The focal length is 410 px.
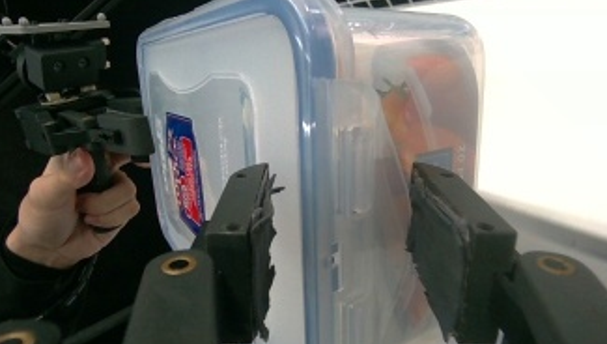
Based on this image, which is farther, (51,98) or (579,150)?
(579,150)

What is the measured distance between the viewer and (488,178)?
0.404 m

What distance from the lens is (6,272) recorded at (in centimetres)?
35.2

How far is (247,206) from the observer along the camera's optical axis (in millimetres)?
81

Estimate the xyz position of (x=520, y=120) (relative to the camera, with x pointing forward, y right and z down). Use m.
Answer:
(0.422, 0.227, -0.054)

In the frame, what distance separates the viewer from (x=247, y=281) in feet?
0.241

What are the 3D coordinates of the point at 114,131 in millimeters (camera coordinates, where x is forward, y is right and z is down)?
(249, -116, -25)

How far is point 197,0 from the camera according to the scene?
3.754ft

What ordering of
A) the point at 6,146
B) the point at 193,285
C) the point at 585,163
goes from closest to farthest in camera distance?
the point at 193,285 → the point at 585,163 → the point at 6,146

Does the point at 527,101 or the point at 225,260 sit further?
the point at 527,101

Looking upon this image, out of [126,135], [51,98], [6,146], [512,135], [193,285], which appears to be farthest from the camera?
[6,146]

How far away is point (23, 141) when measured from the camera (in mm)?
1037

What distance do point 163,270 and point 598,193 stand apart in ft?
1.215

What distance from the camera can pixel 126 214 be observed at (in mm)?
330

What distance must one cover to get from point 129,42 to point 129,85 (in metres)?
0.116

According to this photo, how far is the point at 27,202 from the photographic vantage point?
0.312 m

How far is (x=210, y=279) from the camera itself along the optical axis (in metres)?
0.065

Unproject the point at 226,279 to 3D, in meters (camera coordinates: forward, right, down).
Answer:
(0.074, -0.014, 0.019)

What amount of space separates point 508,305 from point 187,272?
54mm

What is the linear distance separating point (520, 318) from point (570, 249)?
0.993 feet

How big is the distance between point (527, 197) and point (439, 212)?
0.330 m

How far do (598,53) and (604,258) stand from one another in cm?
20.9

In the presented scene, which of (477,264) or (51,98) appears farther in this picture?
(51,98)
